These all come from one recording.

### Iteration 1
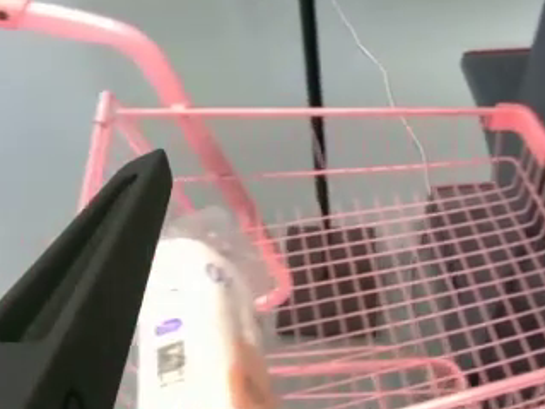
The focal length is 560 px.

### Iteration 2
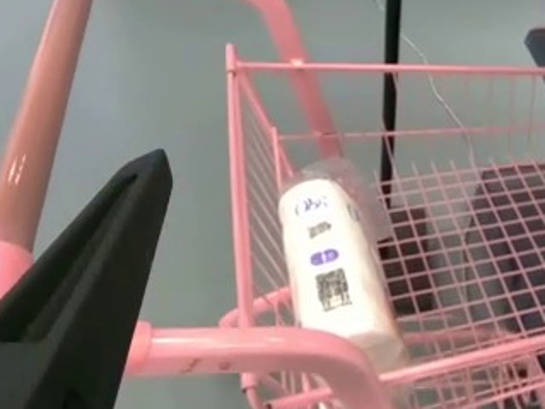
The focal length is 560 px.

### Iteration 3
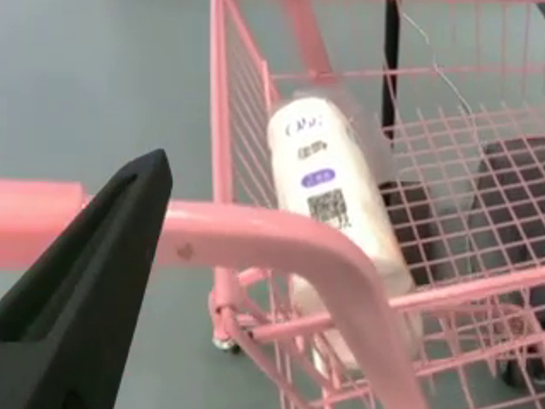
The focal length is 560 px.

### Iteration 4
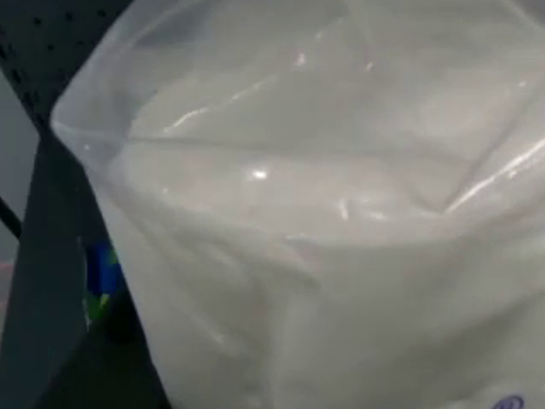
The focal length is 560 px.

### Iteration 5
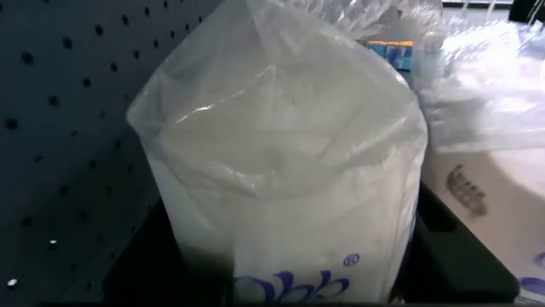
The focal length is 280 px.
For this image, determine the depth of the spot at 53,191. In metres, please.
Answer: 0.18 metres
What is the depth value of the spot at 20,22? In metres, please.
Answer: 0.15 metres
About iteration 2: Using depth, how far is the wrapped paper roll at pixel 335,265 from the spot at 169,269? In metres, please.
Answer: 0.93 metres
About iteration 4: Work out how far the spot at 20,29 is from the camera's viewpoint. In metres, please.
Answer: 0.49 metres
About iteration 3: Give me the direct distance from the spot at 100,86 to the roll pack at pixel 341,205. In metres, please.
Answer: 1.38 metres
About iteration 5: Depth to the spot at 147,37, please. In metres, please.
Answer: 0.24 metres
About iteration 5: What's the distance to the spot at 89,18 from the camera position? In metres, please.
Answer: 0.18 metres
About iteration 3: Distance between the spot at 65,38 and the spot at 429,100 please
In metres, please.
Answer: 1.09 metres
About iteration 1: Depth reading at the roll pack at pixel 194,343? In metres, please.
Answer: 0.44 metres
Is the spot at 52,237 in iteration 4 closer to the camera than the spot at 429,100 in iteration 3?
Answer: yep
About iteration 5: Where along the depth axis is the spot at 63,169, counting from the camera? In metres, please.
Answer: 0.18 metres
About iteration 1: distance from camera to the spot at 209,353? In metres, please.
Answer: 0.44 metres
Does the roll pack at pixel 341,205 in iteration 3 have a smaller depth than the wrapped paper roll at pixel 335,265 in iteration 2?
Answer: yep
